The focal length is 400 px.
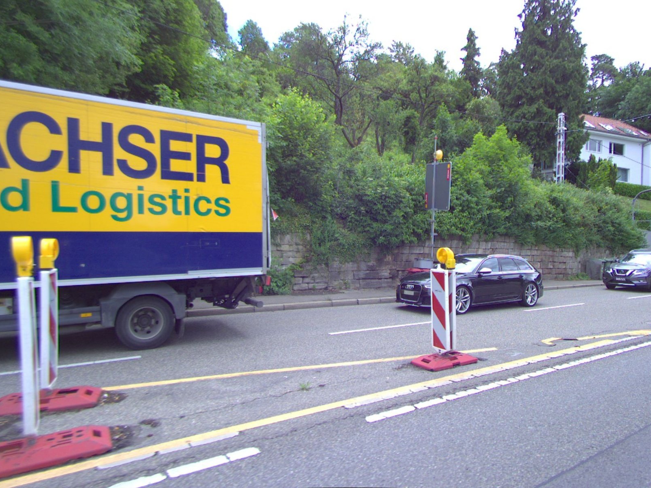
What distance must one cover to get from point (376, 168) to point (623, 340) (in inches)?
364

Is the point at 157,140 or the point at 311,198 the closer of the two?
the point at 157,140

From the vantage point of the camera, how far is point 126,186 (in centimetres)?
592

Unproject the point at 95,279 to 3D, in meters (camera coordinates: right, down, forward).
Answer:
(-3.11, 0.46, 5.67)

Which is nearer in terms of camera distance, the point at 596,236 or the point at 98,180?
the point at 98,180

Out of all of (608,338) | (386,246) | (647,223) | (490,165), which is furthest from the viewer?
(647,223)

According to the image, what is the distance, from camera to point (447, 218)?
15244 millimetres

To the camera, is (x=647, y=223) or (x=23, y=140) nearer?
(x=23, y=140)

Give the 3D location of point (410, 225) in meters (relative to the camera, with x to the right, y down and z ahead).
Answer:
(3.10, -0.66, 14.30)

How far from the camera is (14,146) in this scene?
5256 millimetres

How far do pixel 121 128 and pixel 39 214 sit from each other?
1.50 meters

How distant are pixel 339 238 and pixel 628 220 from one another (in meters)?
21.1

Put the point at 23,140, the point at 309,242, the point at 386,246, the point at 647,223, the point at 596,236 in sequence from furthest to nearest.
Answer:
the point at 647,223, the point at 596,236, the point at 386,246, the point at 309,242, the point at 23,140

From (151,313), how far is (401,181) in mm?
9809

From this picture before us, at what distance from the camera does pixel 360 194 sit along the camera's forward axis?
14448 millimetres

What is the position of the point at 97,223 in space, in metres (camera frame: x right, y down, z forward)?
(-3.09, -0.27, 5.69)

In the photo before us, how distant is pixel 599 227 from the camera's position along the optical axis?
21.7m

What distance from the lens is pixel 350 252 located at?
1341 centimetres

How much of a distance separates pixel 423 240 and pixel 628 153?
49.8 m

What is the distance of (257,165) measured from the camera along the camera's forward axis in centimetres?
681

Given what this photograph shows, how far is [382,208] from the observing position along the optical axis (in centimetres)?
1352

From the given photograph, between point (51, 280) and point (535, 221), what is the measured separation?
18.1m

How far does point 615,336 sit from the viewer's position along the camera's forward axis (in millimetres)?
6843
